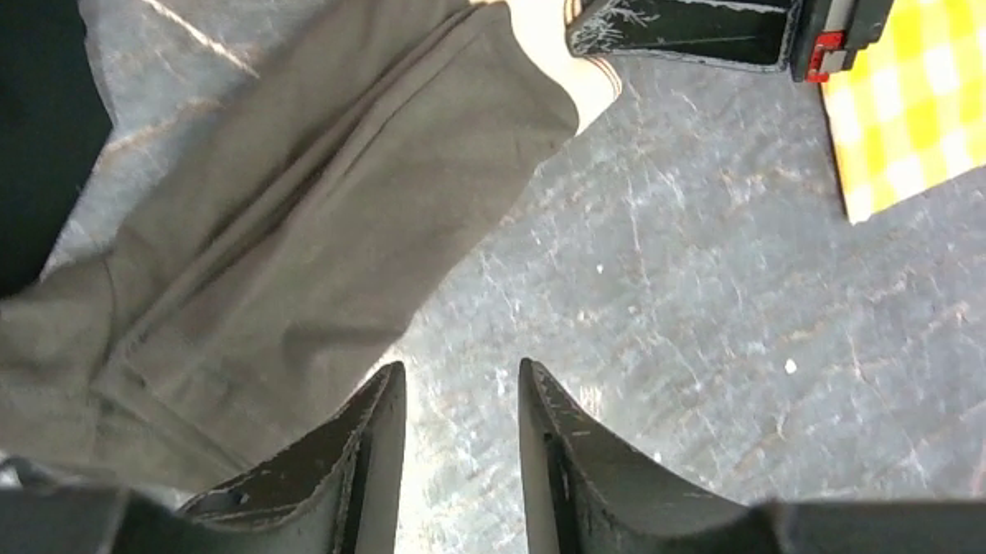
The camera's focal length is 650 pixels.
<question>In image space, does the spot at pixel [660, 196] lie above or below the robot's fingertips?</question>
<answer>above</answer>
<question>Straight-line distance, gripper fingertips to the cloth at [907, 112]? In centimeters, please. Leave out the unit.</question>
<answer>35.2</answer>
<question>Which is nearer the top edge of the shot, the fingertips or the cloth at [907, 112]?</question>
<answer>the cloth at [907, 112]</answer>
